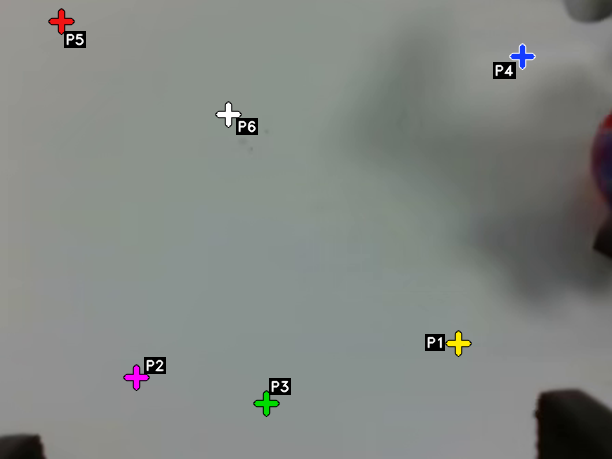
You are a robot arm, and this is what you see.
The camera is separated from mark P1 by 383 millimetres.
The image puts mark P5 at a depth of 563 millimetres.
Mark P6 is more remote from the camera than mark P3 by 128 millimetres.
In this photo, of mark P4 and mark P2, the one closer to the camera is mark P2.
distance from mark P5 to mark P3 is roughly 383 millimetres
